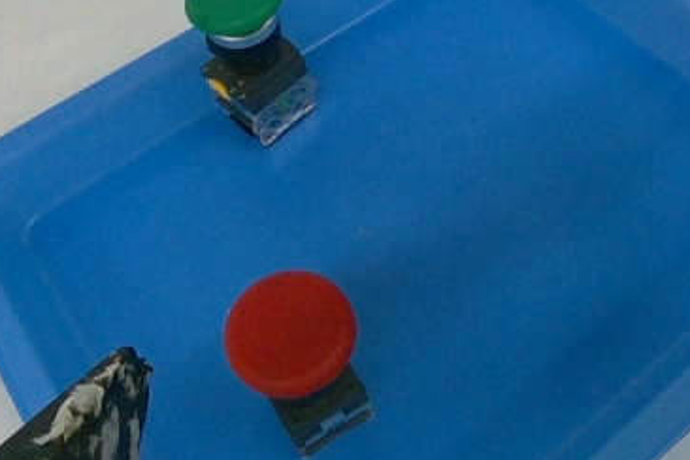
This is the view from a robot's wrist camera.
> Please give distance of the green-capped button @ x=232, y=0 from the tray @ x=551, y=157. Spell it out.
fifteen centimetres
> In the real world, how wide is the red button @ x=291, y=327? Spell it out.
four centimetres
> Tell me how far into the scene the red button @ x=291, y=327 sits, measured from the camera. Spell it out.
twenty-two centimetres
